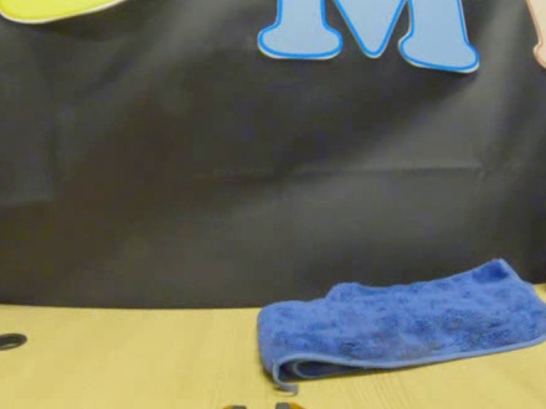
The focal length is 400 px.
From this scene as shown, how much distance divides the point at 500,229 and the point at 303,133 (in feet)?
1.219

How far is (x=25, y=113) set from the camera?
0.562m

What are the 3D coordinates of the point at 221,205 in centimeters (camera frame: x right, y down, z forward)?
(-7.6, 0.1, 58.8)

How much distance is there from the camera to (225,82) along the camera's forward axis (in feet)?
1.879

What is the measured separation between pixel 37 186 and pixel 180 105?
0.273m

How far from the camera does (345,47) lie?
21.96 inches

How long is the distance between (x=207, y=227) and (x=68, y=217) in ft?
0.742

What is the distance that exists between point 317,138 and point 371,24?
22.5 centimetres

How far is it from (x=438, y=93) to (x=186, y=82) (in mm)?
386

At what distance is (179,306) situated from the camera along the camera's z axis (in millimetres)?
593

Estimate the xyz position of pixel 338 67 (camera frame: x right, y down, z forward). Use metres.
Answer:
(0.099, -0.238, 0.575)

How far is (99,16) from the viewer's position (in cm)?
54.7

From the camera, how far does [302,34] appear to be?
54.4cm

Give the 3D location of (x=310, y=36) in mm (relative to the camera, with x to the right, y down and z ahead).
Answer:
(56, -283, 545)

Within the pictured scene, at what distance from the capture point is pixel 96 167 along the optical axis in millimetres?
576

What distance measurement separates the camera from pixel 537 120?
56.4 cm

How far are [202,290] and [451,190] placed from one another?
42.5 centimetres

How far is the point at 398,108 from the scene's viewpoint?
1.923 feet
